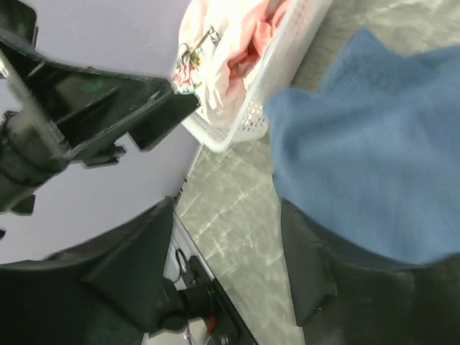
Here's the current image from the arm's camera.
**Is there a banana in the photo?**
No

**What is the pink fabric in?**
The pink fabric is in a white basket.

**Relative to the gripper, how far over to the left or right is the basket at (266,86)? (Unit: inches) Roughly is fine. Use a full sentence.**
To line the gripper up with the basket at (266,86), it needs to move 2 inches to the right.

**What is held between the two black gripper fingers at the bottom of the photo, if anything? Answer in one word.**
Nothing

